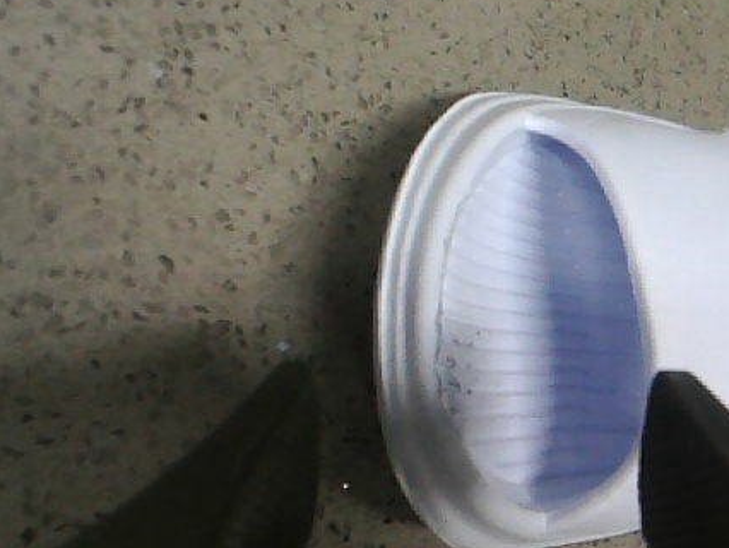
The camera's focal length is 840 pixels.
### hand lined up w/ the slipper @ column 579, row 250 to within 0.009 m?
No

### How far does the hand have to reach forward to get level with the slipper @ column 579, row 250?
0.065 m

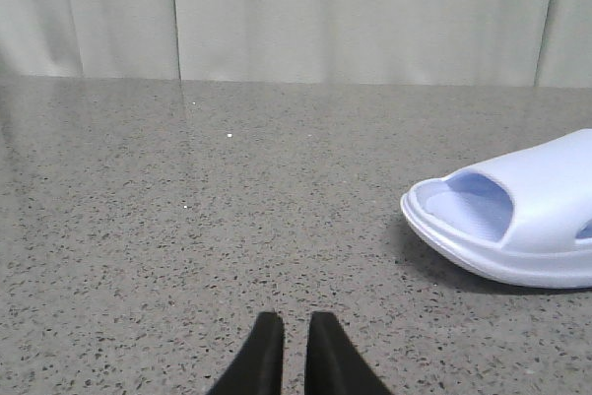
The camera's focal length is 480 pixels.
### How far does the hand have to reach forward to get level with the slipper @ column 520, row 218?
0.119 m

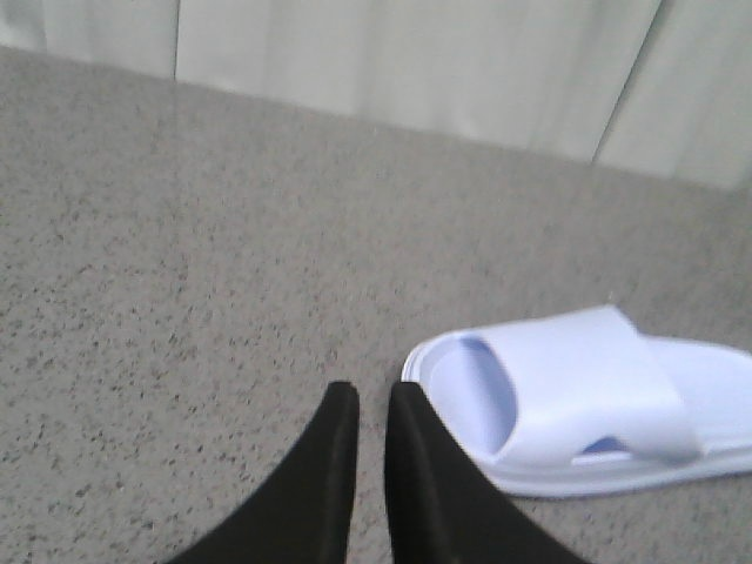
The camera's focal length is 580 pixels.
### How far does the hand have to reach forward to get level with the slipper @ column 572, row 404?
0.129 m

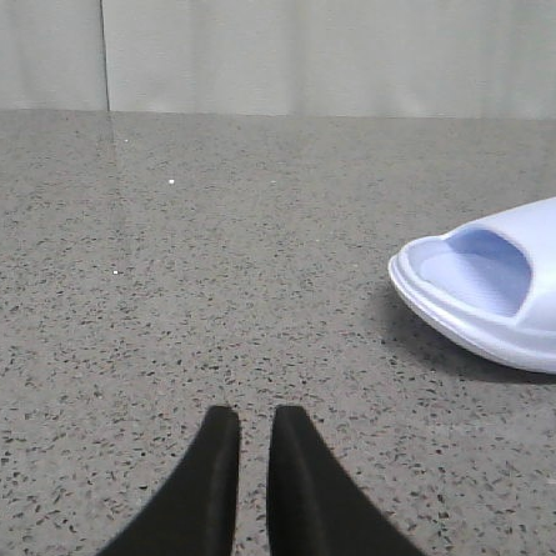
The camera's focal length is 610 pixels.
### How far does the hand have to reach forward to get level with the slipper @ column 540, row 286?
0.119 m

